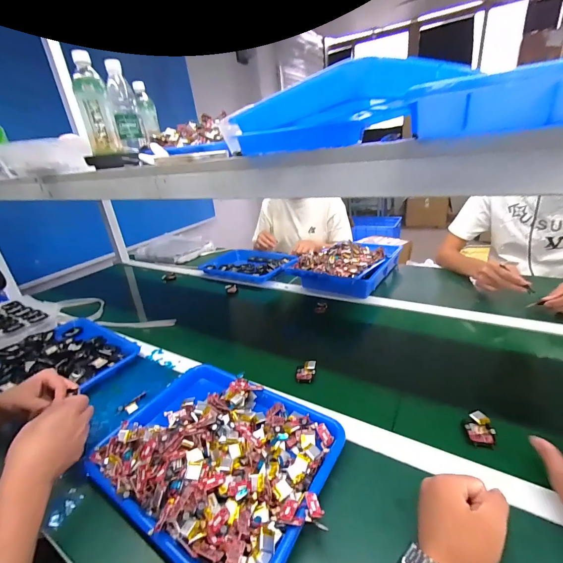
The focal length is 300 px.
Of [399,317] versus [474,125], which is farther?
[399,317]

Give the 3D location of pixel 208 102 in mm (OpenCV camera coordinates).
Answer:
(-523, -1287, 2157)

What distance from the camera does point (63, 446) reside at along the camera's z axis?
39.2 cm

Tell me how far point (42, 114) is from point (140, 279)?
71.0 centimetres

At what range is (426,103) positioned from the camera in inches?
10.71

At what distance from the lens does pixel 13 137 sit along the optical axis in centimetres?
102.9

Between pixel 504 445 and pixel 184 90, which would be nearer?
pixel 504 445

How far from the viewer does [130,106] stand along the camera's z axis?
0.701 m

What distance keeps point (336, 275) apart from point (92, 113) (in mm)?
650

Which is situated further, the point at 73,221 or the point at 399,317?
the point at 73,221

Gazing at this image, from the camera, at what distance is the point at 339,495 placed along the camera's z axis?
1.285 ft

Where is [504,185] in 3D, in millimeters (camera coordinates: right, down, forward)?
(218, -94, 292)

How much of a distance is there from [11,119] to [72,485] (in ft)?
3.976

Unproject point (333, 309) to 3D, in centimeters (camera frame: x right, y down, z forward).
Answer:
(14.6, 7.7, 83.8)

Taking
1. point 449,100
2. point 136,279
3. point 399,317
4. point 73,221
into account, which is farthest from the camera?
point 73,221

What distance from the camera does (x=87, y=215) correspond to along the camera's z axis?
5.464 feet

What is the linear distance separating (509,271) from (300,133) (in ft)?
2.136

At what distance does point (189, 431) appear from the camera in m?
0.422

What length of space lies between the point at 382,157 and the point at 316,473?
1.304 feet

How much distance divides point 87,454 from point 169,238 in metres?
1.195

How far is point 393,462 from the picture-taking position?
0.411m

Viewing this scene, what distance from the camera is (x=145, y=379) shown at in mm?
630

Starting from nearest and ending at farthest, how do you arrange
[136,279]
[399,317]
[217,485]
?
1. [217,485]
2. [399,317]
3. [136,279]
